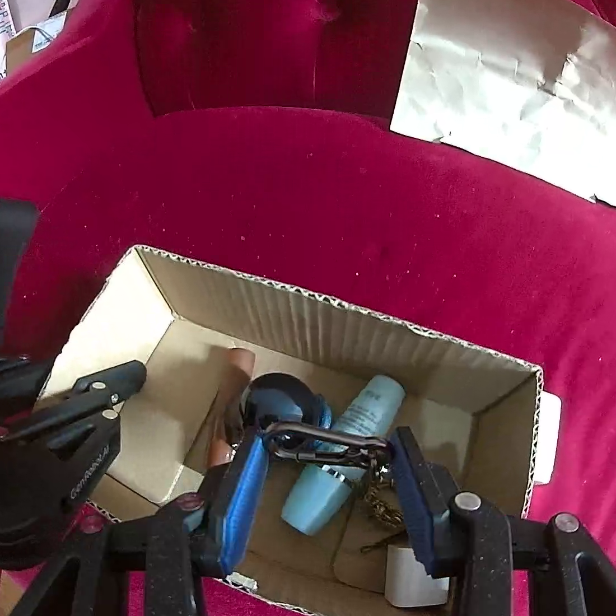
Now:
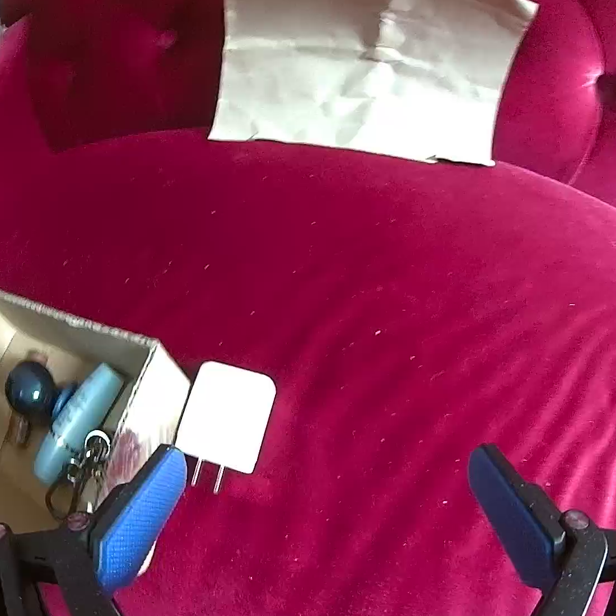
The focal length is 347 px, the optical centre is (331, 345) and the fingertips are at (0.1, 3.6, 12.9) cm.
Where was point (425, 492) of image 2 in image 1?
out of view
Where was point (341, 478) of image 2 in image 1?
[586, 481]
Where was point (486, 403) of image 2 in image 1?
out of view
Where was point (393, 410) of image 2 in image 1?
[612, 427]
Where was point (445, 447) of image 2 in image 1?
out of view
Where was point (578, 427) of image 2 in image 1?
out of view
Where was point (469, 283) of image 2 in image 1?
out of view
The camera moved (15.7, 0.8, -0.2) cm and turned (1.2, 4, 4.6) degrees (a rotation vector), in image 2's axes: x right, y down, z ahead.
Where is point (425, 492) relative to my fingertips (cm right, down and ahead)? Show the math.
Same point in image 1: out of view, so can't triangulate
Estimated depth ≈ 17.5 cm
Right of the camera ≈ 5.2 cm
Down from the camera ≈ 8.2 cm
From the fingertips = (right, down, depth) - fingertips = (5.2, 8.2, 17.5) - (0.1, 3.6, 12.9) = (5.1, 4.6, 4.6) cm
Between the fingers? no
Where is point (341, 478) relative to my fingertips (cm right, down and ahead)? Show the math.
Same point in image 1: (586, 481)
Lens distortion: too large to triangulate
Estimated depth ≈ 17.9 cm
Right of the camera ≈ 0.5 cm
Down from the camera ≈ 7.2 cm
From the fingertips = (right, down, depth) - fingertips = (0.5, 7.2, 17.9) - (0.1, 3.6, 12.9) = (0.4, 3.6, 5.0) cm
Between the fingers? no
